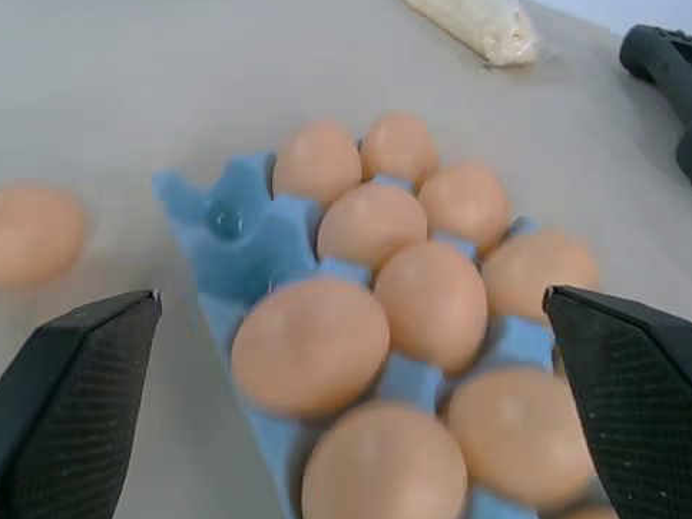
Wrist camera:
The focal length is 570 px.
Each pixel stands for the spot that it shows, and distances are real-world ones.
[request] What is the Euclidean distance between the point at 679,327 and the point at 333,456? Answer in a sentence.
[reply] The 3D distance between the point at 679,327 and the point at 333,456 comes to 3.6 inches.
[request] Checking: how far is the point at 672,370 from my camera right now? Answer in a sentence.
[reply] The distance between the lens and the point at 672,370 is 2.7 inches.
[request] Is the point at 90,257 further away from the camera than the point at 407,10?
[reply] no
[request] What's the length of the vector from the point at 672,370 to the point at 202,291? Answer in a sentence.
[reply] The actual distance between the point at 672,370 and the point at 202,291 is close to 6.5 inches.
[request] Work out how far the point at 407,10 is from the point at 665,145. Answer in a sentence.
[reply] The actual distance between the point at 407,10 and the point at 665,145 is close to 10.2 inches.
[request] Which of the point at 202,291 and the point at 679,327 is the camera farther from? Answer in a sentence.
[reply] Between the point at 202,291 and the point at 679,327, the one lying at greater depth is the point at 202,291.
[request] Depth estimate for the point at 333,456, please. Answer in a sentence.
[reply] From where the picture was taken, the point at 333,456 is about 5.6 inches away.
[request] The point at 665,145 is how far from the camera? Answer in a sentence.
[reply] Along the camera's viewing axis, the point at 665,145 is 15.8 inches out.
